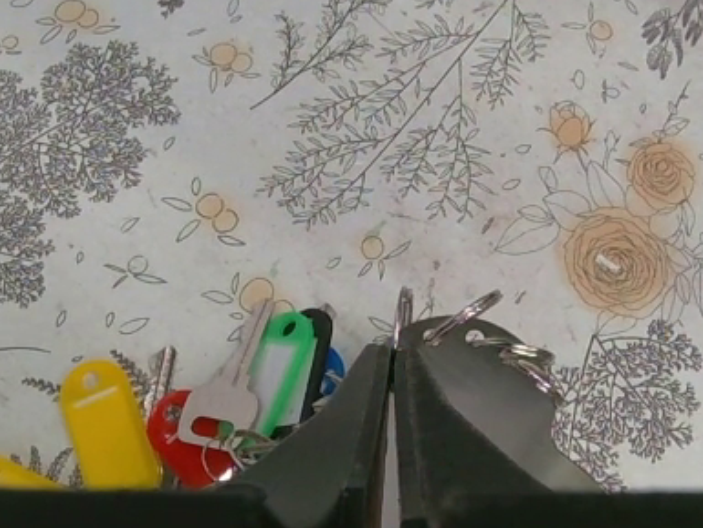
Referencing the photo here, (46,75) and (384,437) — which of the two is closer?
(384,437)

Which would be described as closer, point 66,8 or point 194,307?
point 194,307

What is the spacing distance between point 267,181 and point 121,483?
4.31 inches

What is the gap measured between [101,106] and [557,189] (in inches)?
6.61

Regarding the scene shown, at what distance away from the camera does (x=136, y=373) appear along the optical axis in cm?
23.4

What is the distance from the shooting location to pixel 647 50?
0.277m

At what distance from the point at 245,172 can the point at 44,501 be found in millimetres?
226

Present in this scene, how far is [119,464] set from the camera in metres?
0.221

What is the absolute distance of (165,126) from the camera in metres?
0.260

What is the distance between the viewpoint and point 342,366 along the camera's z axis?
23.6 centimetres

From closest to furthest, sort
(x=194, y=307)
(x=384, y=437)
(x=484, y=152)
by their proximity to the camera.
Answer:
(x=384, y=437), (x=194, y=307), (x=484, y=152)

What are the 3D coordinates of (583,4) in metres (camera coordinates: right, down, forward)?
(0.094, -0.105, 0.282)

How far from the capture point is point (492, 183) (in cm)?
25.7

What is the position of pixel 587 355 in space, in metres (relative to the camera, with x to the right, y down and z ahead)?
(0.081, 0.031, 0.239)

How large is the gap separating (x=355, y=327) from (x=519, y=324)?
2.23 inches

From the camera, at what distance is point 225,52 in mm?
270

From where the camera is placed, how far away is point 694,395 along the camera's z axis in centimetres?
23.6
